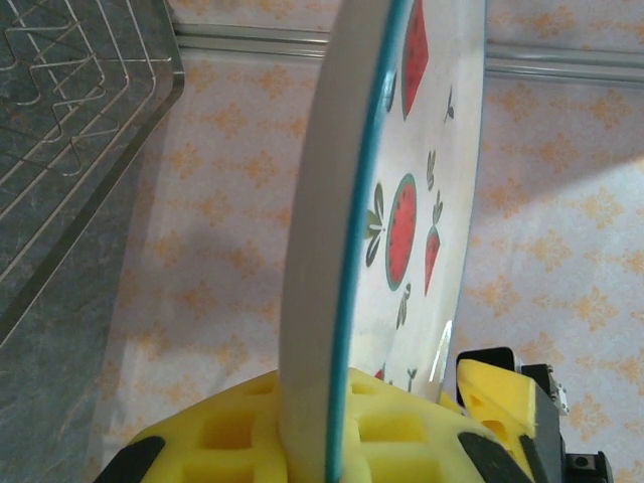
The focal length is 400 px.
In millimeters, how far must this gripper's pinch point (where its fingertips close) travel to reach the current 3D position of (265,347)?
508

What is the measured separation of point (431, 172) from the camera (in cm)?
16.5

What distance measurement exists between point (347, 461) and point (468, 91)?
16.3 cm

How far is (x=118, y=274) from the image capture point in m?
0.546

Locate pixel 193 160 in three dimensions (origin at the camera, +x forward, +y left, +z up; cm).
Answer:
(62.6, 19.6, 13.0)

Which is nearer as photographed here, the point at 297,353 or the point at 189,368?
the point at 297,353

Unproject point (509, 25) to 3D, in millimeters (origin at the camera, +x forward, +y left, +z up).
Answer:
(519, -255, 287)

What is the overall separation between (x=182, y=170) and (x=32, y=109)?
0.259m

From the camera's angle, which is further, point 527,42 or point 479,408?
point 527,42

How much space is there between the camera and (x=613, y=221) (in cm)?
54.2

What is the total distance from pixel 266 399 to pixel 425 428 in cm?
2.9

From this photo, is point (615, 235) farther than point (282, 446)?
Yes

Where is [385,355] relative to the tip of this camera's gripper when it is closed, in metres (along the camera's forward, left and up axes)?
(0.057, -0.025, -0.008)

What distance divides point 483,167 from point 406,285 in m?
0.477

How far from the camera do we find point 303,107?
61.3 centimetres

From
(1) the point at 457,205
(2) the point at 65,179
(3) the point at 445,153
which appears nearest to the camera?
(3) the point at 445,153

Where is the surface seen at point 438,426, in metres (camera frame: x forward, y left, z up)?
(0.066, -0.020, -0.031)

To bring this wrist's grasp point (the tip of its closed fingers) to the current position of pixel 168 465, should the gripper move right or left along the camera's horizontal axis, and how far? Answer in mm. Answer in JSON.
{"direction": "left", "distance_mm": 23}

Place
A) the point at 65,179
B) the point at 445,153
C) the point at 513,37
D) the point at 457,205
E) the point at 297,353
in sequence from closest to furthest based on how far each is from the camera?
the point at 297,353, the point at 445,153, the point at 457,205, the point at 65,179, the point at 513,37

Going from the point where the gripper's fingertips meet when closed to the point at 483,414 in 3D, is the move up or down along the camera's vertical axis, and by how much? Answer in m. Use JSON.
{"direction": "down", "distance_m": 0.044}

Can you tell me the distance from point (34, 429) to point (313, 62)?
0.602 metres

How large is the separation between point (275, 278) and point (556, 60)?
1.652 ft

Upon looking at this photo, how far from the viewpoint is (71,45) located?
1.338 ft

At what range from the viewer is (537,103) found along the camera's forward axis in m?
0.571

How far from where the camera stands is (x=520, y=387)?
18.6 centimetres

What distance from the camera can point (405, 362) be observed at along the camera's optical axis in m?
0.173

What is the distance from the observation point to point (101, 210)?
1.615ft
